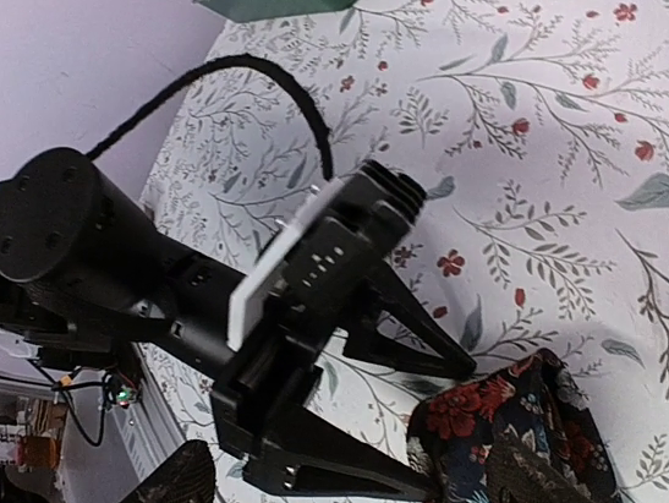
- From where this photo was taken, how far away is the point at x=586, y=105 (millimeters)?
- It's 199 mm away.
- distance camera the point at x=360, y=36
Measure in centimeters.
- The point at x=360, y=36 sits about 35.4 cm away.
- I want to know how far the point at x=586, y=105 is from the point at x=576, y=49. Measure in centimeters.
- Approximately 4.3 cm.
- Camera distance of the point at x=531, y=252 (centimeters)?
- Somewhere near 20.7 cm.
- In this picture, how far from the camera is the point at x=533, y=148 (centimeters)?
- It's about 21.8 cm away.
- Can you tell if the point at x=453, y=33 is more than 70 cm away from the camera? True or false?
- false
